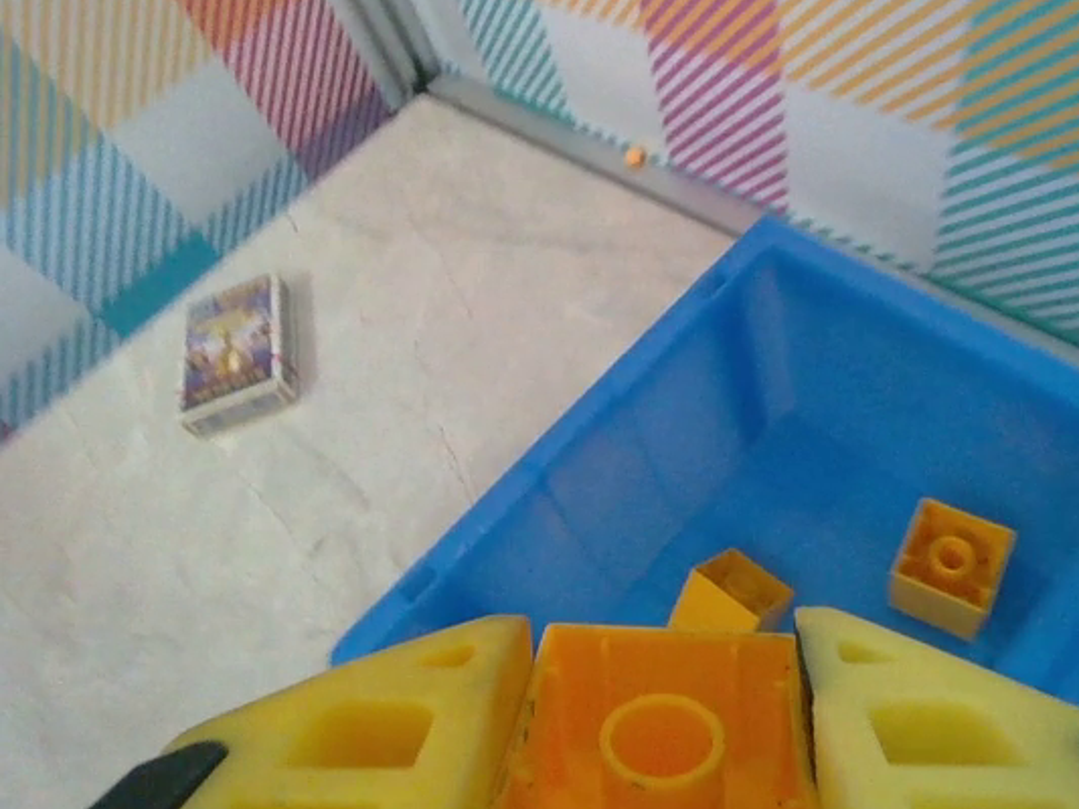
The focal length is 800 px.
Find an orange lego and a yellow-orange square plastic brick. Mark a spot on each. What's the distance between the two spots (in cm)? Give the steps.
Orange lego: pixel (946, 575), depth ≈ 27.3 cm
Yellow-orange square plastic brick: pixel (654, 733), depth ≈ 7.2 cm
Difference in the image plane ≈ 11.3 cm
Depth difference = 27.3 − 7.2 = 20.1 cm
Total distance = √(difference in the image plane² + depth difference²) = √(11.3² + 20.1²) = 23.1 cm
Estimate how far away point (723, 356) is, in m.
0.300
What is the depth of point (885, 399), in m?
0.299
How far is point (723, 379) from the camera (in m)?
0.309
